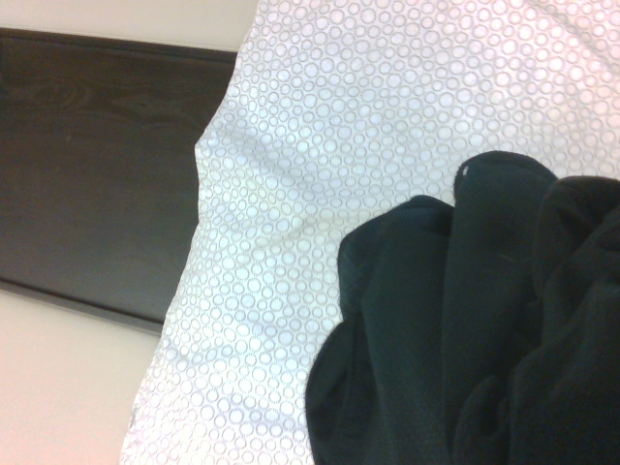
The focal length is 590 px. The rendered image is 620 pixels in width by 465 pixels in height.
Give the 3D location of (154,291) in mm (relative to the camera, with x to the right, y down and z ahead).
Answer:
(-191, 79, 720)

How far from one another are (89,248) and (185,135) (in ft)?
0.633

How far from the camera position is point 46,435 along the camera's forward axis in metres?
0.754

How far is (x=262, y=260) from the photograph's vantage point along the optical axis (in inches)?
23.37

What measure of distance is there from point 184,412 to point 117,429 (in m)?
0.177

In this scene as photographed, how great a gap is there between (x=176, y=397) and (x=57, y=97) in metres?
0.433

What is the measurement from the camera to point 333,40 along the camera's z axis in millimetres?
598

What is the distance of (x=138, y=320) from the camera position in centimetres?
72.5

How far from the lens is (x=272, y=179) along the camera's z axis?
0.604 metres

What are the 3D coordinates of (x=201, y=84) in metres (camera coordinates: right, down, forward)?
(-0.132, -0.171, 0.714)

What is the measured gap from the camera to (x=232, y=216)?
0.613 m

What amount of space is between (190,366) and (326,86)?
318mm

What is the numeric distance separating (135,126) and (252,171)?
217 millimetres

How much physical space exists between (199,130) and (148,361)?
0.288m

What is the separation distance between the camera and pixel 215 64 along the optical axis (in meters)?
0.710

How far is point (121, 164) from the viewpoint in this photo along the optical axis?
74.3 centimetres

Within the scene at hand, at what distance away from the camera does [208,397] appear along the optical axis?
593 millimetres

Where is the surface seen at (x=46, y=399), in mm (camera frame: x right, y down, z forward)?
(-337, 222, 758)
